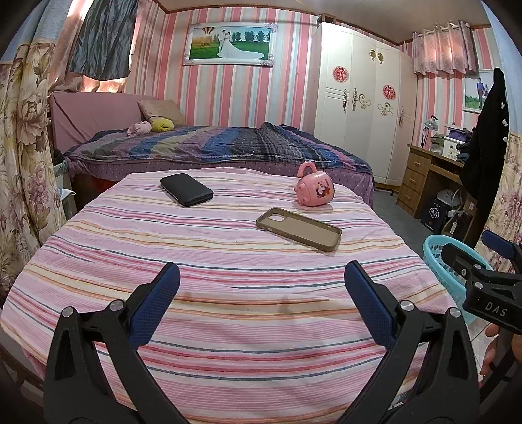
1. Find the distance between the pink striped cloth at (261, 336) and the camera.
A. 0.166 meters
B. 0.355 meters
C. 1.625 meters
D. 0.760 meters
A. 0.166 meters
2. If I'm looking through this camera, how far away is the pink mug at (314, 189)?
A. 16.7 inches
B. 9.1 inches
A. 16.7 inches
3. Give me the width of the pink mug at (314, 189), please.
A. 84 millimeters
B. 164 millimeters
A. 84 millimeters
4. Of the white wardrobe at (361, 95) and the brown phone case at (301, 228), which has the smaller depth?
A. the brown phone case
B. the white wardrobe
A. the brown phone case
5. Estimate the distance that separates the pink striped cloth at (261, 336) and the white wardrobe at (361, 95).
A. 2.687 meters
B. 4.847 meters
A. 2.687 meters
